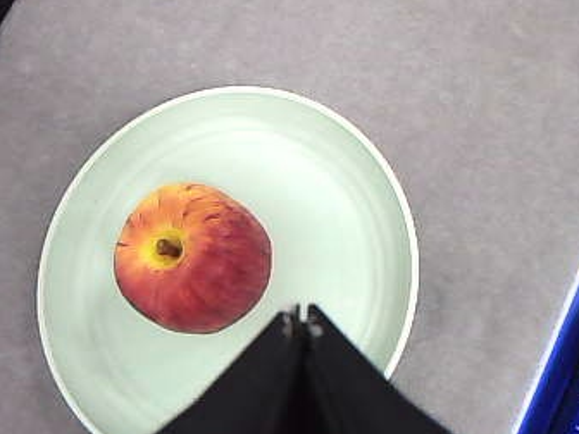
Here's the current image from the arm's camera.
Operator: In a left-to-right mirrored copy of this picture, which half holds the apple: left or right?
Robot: right
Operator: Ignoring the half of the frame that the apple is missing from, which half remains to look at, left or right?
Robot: left
